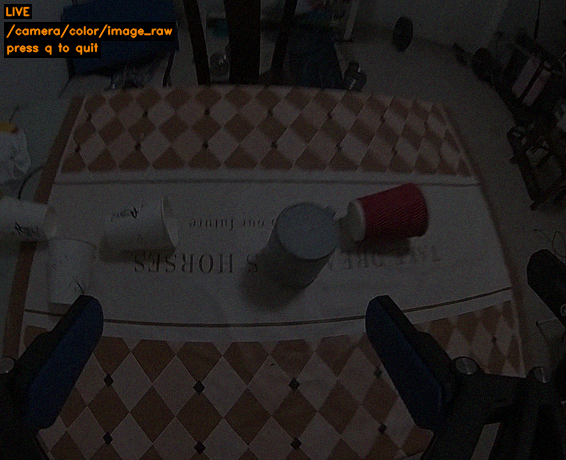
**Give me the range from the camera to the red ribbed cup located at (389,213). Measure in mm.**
460 millimetres.

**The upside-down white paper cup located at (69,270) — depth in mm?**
353 millimetres.

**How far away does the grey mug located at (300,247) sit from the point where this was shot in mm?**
379 millimetres.

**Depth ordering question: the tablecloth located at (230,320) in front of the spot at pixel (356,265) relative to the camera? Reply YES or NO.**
YES.

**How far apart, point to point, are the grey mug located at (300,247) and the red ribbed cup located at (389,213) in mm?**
166 millimetres.

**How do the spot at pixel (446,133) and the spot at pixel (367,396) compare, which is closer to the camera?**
The spot at pixel (367,396).

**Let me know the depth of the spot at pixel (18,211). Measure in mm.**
364 millimetres.

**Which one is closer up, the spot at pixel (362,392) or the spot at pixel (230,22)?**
The spot at pixel (362,392).

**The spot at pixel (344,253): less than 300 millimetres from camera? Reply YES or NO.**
NO.

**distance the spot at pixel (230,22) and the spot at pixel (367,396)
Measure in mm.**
1137 millimetres.

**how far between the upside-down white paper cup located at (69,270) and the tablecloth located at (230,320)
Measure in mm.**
232 millimetres.

